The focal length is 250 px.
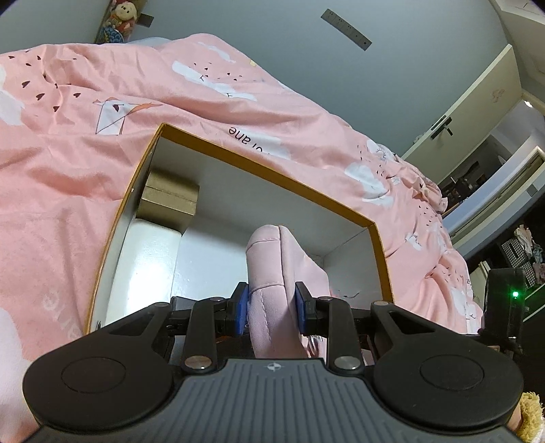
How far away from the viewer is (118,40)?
1126 millimetres

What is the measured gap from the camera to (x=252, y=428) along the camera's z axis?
0.129ft

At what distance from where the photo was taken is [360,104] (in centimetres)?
174.4

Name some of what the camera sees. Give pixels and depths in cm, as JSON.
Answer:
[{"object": "bed", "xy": [85, 163], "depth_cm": 21.9}, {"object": "grey-blue wall", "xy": [306, 68], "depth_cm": 156.5}, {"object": "dark handle", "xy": [442, 127], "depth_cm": 159.0}]

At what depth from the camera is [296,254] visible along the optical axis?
166mm

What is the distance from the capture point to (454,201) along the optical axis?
11.645ft

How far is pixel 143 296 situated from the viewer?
20.1 centimetres

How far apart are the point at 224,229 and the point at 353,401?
0.964 feet

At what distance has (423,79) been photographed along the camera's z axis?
1528mm

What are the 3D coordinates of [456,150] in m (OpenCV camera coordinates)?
(1.681, -0.716, 1.811)

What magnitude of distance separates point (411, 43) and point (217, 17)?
1.448 m

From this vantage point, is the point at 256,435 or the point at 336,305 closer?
the point at 256,435

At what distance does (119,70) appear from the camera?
32.3 cm

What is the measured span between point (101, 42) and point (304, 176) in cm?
182.9

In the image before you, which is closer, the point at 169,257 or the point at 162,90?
the point at 169,257

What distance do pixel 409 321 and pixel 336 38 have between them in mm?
1948

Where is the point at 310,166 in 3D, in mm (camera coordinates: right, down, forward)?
(74, -123, 494)

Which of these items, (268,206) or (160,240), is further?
(268,206)
